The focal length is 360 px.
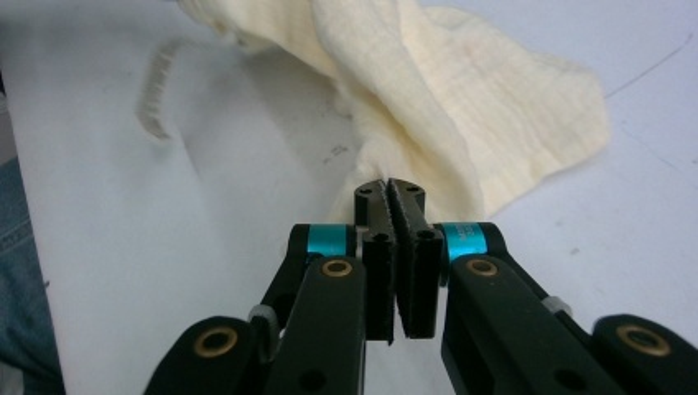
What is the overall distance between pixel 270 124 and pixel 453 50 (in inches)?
4.61

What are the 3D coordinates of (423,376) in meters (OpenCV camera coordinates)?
(0.031, 0.073, 0.145)

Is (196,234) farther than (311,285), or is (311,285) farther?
(196,234)

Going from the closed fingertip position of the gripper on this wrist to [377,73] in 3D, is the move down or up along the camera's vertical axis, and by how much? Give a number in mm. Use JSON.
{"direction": "up", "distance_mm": 61}

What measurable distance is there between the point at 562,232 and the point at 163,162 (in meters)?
0.214

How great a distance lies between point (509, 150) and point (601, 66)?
9.2 cm

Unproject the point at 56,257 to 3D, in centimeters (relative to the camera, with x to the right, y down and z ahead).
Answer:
(-15.0, 3.1, 18.2)

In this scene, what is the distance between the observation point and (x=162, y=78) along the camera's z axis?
0.237m

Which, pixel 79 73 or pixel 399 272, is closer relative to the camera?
pixel 399 272

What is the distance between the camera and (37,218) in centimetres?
19.4

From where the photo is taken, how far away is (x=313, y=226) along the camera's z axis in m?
0.090

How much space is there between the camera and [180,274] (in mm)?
173

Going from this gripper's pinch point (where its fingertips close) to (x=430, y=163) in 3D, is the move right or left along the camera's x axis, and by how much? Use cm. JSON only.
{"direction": "right", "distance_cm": 2.9}

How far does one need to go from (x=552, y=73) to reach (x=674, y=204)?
0.090 metres

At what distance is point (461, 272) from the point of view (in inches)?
2.70

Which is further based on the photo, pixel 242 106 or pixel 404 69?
pixel 242 106

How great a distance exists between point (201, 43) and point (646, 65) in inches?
11.31

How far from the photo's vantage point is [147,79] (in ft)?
0.778

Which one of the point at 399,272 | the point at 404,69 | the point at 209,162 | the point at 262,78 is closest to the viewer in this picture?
the point at 399,272

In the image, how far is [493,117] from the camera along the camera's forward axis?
19.7 cm

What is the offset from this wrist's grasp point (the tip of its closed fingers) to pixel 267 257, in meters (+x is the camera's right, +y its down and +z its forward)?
(-0.048, 0.023, 0.061)

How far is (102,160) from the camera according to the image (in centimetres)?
20.8

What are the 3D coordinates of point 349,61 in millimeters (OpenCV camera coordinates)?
(1, -60, 159)

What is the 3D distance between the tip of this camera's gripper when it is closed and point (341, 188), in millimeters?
60

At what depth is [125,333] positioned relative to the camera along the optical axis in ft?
0.530

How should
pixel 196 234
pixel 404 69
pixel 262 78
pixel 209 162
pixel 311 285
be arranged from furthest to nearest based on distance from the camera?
1. pixel 262 78
2. pixel 209 162
3. pixel 196 234
4. pixel 404 69
5. pixel 311 285

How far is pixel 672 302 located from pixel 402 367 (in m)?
0.120
